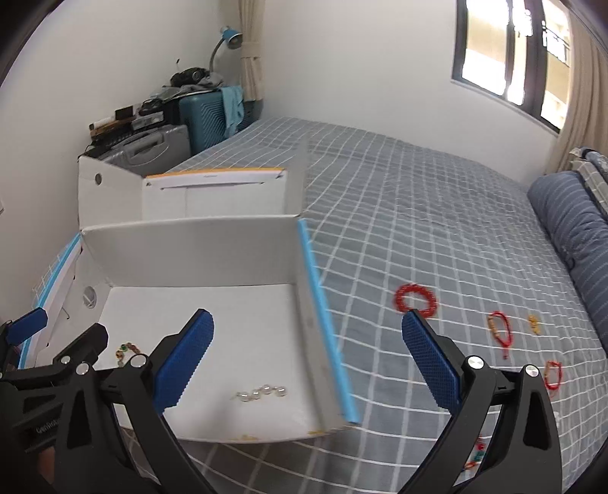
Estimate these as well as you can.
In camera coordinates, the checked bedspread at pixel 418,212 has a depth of 586 millimeters.
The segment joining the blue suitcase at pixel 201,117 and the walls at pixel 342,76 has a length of 687 millimeters.
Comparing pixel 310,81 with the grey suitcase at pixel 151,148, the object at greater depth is pixel 310,81.
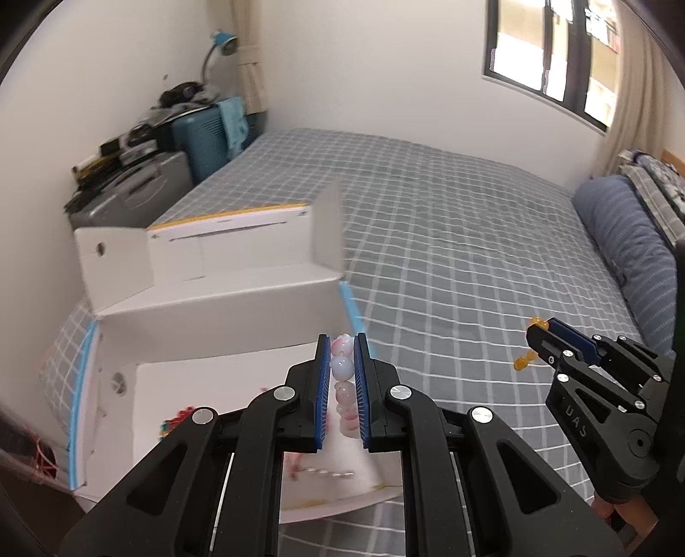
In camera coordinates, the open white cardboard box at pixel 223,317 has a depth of 289 millimeters.
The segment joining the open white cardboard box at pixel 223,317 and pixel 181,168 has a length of 745 millimeters.
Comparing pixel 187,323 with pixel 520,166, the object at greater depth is pixel 520,166.
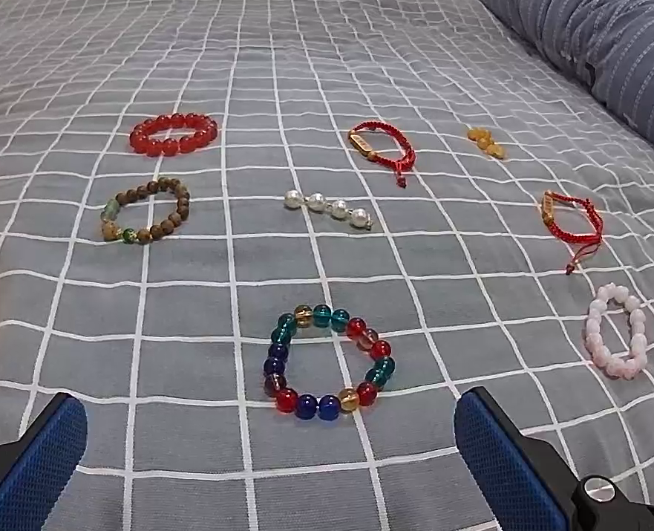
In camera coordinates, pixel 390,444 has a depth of 182 millimeters.
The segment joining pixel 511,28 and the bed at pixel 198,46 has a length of 773 millimeters.
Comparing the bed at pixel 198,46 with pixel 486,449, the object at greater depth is the bed at pixel 198,46.
